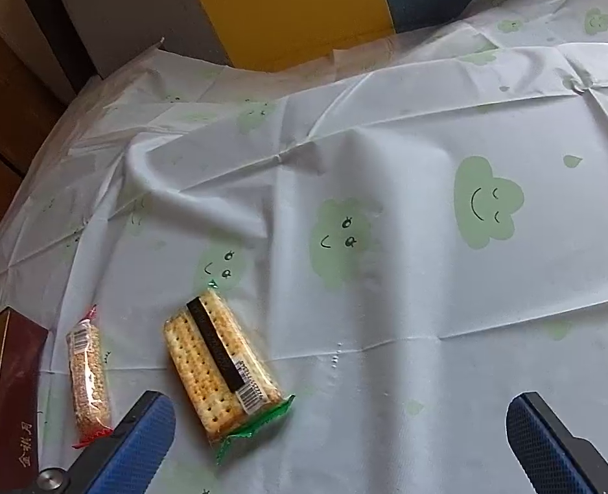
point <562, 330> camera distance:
0.168 m.
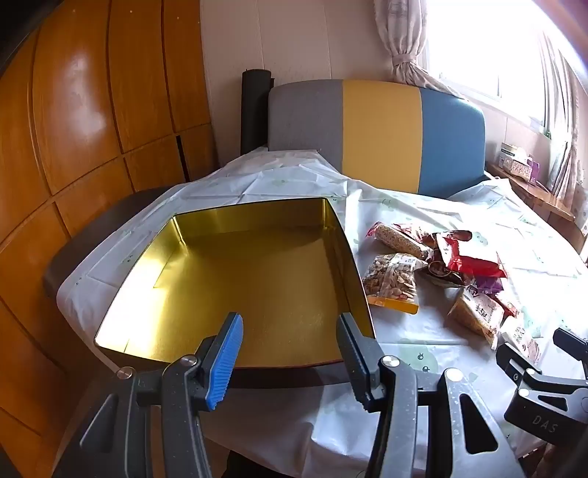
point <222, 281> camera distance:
0.296 m.
